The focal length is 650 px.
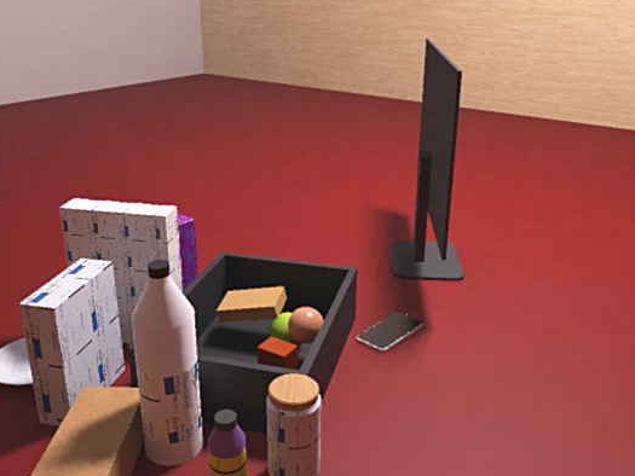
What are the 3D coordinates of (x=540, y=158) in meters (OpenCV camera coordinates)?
(0.875, -0.312, 2.567)

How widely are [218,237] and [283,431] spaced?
3.171ft

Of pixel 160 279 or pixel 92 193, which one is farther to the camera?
pixel 92 193

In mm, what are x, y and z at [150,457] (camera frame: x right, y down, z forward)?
(-252, 331, 982)

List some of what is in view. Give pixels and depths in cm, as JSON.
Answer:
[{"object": "box", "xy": [73, 336], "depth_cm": 102.0}, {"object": "bottle", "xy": [227, 458], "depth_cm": 88.4}, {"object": "ball", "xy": [305, 325], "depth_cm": 116.9}]

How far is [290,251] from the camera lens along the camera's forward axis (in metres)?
1.708

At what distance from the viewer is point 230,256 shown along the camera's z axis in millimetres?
1390

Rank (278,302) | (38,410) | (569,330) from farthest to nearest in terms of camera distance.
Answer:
(569,330) > (278,302) > (38,410)

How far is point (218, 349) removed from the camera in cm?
126.3

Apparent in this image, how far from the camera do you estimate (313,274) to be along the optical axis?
1356 millimetres

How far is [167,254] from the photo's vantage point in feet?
3.896

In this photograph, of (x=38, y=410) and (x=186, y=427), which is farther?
(x=38, y=410)

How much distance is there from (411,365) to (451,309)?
0.805 feet

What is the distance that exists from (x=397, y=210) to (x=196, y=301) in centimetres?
90.5

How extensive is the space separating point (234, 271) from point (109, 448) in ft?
1.833

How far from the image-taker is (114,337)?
1.150 meters

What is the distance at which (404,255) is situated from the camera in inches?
65.70

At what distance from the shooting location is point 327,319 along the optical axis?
3.747ft
